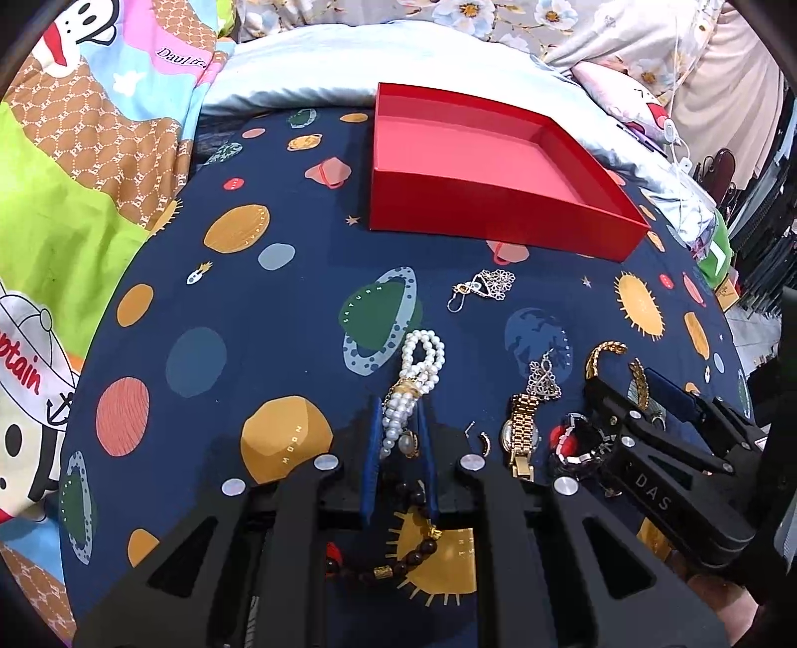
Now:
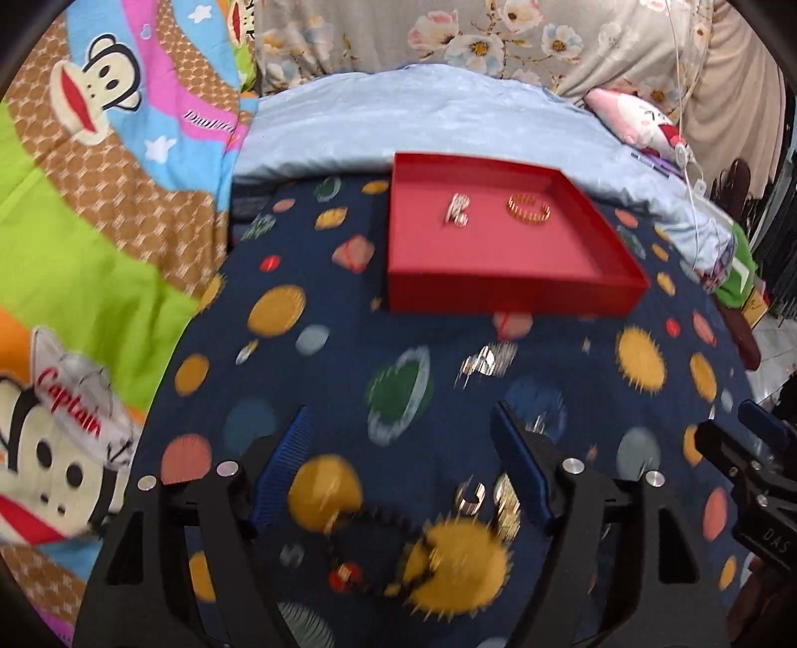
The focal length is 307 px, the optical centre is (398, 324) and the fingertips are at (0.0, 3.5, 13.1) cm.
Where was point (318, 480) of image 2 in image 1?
[278, 429]
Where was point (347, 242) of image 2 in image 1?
[322, 162]
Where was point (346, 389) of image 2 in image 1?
[315, 311]
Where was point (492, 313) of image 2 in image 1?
[484, 238]
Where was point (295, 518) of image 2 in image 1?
[251, 474]
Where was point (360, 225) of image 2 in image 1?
[336, 149]
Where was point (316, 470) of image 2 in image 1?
[275, 416]
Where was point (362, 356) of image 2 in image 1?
[336, 274]
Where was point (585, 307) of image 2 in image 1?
[582, 246]
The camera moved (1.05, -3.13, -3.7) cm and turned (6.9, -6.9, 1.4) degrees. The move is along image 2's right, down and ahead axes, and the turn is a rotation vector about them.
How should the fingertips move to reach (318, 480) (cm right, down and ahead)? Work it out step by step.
Match in image 1: (278, 429)
Lens distortion: too large to triangulate
Depth by eye ~ 16.8 cm
Right of the camera ~ -5.0 cm
Down from the camera ~ 9.7 cm
Offset = (right, down, depth) - fingertips = (-5.0, 9.7, 16.8) - (0.0, 3.5, 13.1) = (-5.0, 6.2, 3.7) cm
Between the fingers? no
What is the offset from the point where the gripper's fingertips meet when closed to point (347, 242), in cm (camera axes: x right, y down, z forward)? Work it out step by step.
Match in image 1: (322, 162)
Lens distortion: too large to triangulate
Depth by eye ~ 31.1 cm
Right of the camera ~ -5.3 cm
Down from the camera ~ -8.6 cm
Offset = (right, down, depth) - fingertips = (-5.3, -8.6, 31.1) - (0.0, 3.5, 13.1) = (-5.3, -12.1, 18.0) cm
Between the fingers? no
